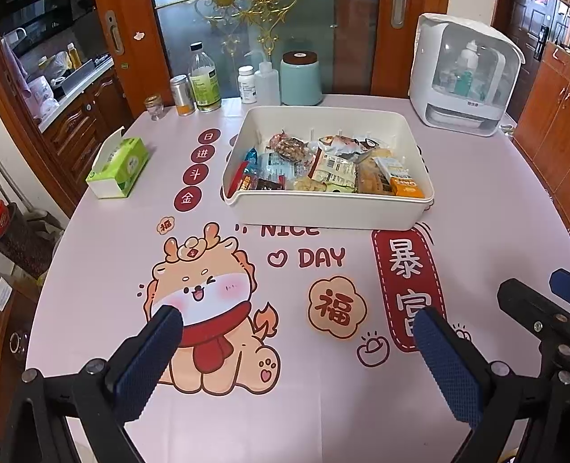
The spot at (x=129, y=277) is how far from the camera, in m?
0.401 meters
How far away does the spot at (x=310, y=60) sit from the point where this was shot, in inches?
22.5 inches
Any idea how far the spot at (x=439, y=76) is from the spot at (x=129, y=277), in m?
0.750 meters
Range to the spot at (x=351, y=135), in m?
0.539 meters
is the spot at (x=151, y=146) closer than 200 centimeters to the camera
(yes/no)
Yes
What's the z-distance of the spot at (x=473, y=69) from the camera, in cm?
46.0 centimeters
